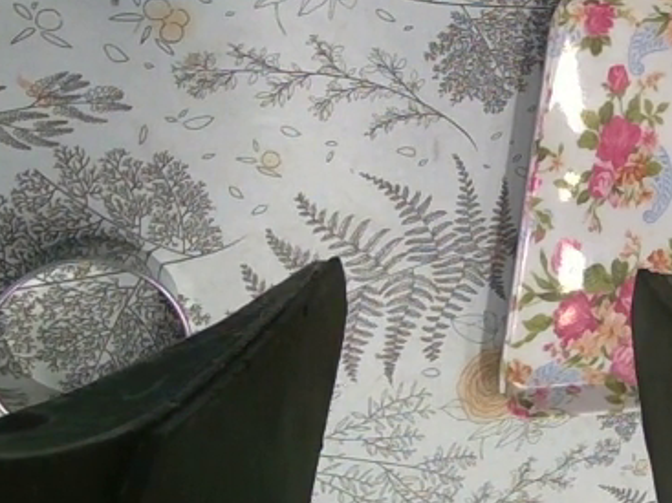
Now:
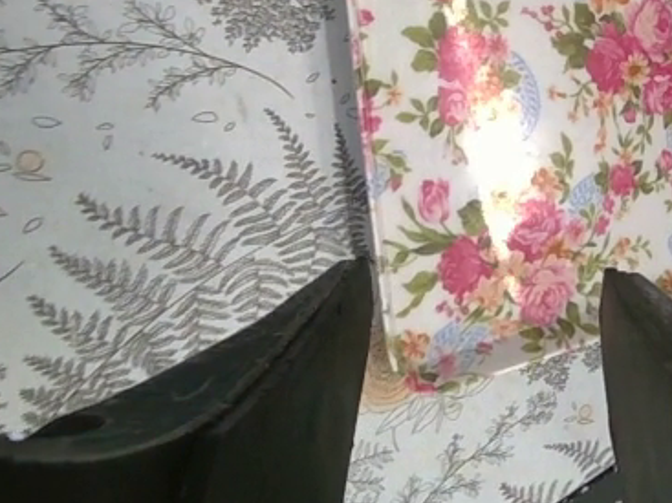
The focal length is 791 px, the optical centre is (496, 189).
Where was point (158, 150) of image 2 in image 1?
[365, 170]
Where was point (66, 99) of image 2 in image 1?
[309, 117]
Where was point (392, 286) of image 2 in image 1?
[515, 321]
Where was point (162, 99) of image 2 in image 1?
[378, 130]
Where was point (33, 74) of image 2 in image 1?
[291, 92]
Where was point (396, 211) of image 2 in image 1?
[533, 259]
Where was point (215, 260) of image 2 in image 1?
[383, 267]
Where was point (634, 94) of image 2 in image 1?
out of view
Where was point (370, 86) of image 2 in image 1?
[541, 153]
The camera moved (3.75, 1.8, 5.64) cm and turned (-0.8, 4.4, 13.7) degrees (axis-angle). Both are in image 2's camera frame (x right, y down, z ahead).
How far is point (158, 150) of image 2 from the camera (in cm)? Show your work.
In image 1: (365, 170)
Lens distortion: small
Without the rotation = (365, 170) rotated by (0.8, -4.4, -13.7) degrees = (300, 198)
Parallax in x = 300 - 158 = 142 px
Pixels from centre = 300 - 496 = -196 px
Depth = (focal length × move right - pixels from centre × move ahead) / parallax = (791 × 3.75 - (-196) × 5.64) / 142 = (2966.25 - (-1105.44)) / 142 = 4071.69 / 142 = 28.7 cm
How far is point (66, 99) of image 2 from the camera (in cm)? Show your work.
In image 1: (309, 117)
Lens distortion: small
Without the rotation = (309, 117) rotated by (0.8, -4.4, -13.7) degrees = (230, 159)
Parallax in x = 230 - 66 = 164 px
Pixels from centre = 230 - 496 = -266 px
Depth = (focal length × move right - pixels from centre × move ahead) / parallax = (791 × 3.75 - (-266) × 5.64) / 164 = (2966.25 - (-1500.24)) / 164 = 4466.49 / 164 = 27.2 cm
